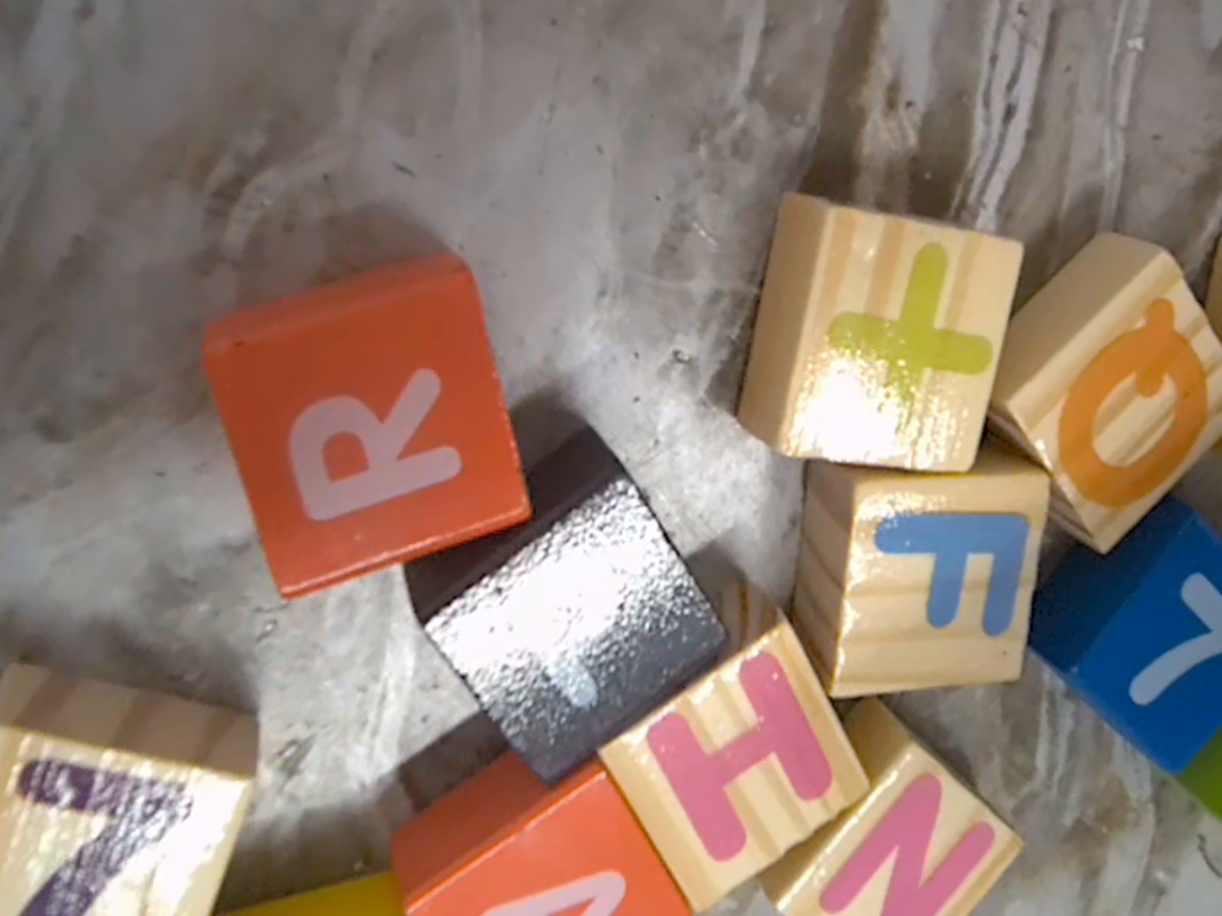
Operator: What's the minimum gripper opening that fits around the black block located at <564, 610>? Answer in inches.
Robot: 1.1 inches
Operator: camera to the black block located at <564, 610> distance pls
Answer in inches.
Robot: 5.8 inches
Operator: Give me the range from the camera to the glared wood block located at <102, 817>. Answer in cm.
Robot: 13.5 centimeters
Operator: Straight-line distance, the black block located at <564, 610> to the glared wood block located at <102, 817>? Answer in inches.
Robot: 2.2 inches
